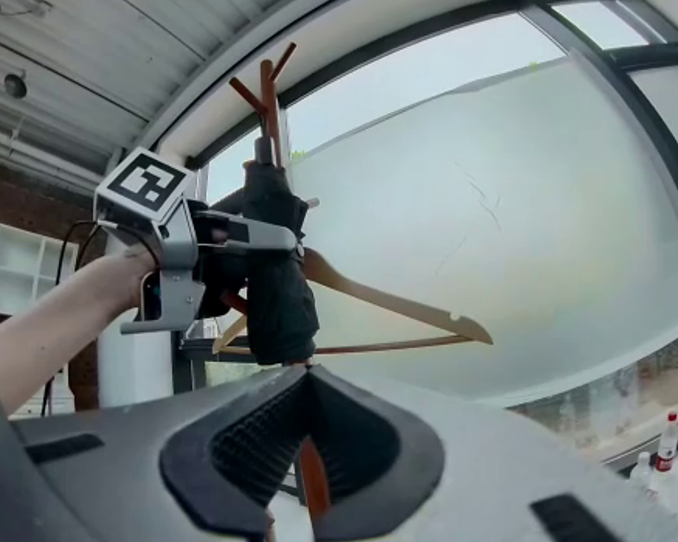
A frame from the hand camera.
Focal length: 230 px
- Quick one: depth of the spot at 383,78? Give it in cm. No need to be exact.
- Maybe 100cm.
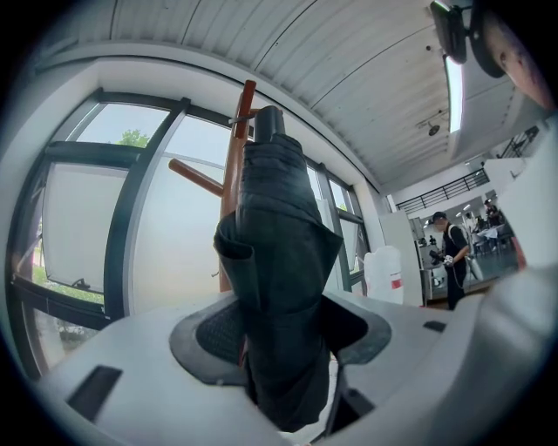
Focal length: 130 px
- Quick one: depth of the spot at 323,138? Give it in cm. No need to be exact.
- Maybe 127cm.
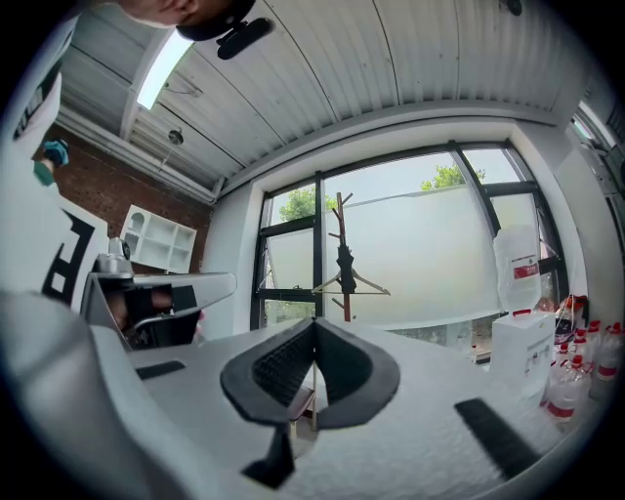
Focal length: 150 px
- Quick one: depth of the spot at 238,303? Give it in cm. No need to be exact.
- Maybe 150cm.
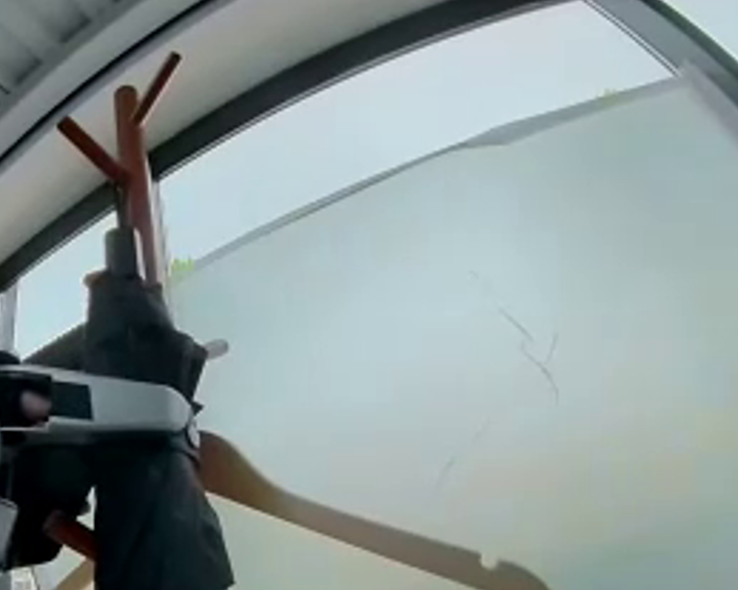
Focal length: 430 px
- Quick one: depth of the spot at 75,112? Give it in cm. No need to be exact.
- Maybe 120cm.
